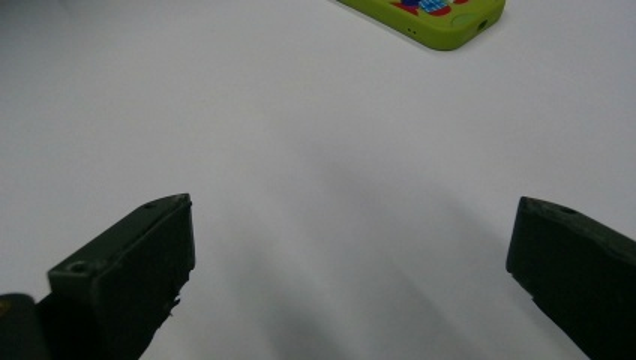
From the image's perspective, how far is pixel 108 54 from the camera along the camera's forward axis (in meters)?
0.227

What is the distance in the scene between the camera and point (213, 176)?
6.38 inches

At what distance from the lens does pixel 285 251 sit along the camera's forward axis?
0.452ft

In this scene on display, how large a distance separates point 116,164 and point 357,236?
130 millimetres

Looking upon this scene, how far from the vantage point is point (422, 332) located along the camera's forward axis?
0.117m

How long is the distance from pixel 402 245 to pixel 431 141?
2.40 inches

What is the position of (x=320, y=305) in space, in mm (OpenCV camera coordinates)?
(1, 48, 125)

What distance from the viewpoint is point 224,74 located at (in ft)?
0.680

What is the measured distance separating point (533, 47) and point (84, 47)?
0.309m

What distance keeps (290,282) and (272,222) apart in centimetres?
2.9

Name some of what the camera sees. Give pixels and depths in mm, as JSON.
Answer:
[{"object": "green phone case", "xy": [441, 18], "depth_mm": 213}]

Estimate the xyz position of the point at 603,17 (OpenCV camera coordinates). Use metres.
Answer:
(0.198, -0.113, 0.225)

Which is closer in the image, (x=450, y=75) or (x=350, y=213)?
(x=350, y=213)

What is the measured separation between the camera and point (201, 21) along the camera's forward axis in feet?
0.803

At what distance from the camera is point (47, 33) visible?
0.246m

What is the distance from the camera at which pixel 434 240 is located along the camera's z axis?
0.137 meters

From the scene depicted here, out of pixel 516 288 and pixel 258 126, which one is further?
pixel 258 126

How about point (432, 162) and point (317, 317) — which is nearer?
point (317, 317)
